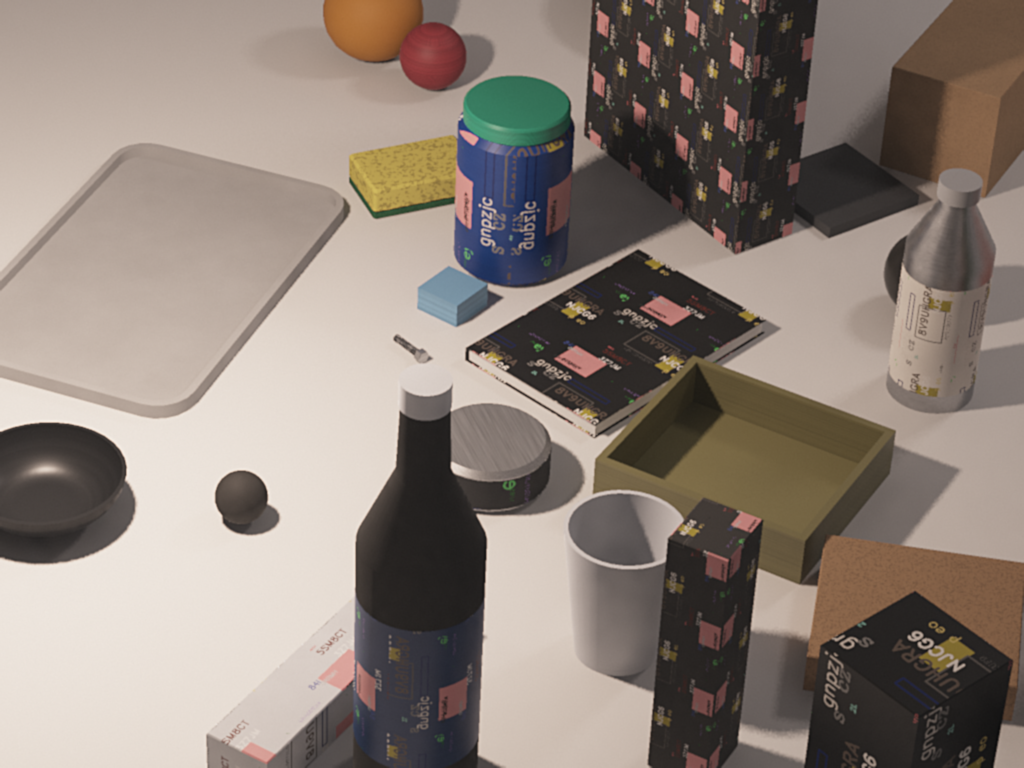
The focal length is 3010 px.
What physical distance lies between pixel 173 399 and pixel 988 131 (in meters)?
0.687

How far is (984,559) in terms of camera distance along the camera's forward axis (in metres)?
1.976

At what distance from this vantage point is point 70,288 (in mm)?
2230

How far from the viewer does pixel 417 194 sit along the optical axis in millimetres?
2326

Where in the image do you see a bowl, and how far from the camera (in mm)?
(56, 478), 2047 mm

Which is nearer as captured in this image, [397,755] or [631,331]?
[397,755]

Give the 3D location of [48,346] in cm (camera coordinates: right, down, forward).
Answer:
(-33.5, -2.7, 217.0)

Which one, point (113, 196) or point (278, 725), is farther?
point (113, 196)

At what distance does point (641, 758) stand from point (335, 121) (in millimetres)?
766

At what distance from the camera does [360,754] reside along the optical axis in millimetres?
1799

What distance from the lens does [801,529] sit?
80.14 inches

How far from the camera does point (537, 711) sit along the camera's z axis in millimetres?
1885

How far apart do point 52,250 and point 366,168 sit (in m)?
0.252

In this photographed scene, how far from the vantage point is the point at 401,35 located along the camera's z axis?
2.480m

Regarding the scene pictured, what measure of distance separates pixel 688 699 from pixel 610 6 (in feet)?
2.378

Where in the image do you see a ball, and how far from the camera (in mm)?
[433,56], 2446 mm

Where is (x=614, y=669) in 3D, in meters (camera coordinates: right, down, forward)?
(0.065, 0.181, 1.910)

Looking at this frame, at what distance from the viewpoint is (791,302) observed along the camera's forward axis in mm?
2257

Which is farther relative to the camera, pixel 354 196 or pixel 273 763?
pixel 354 196
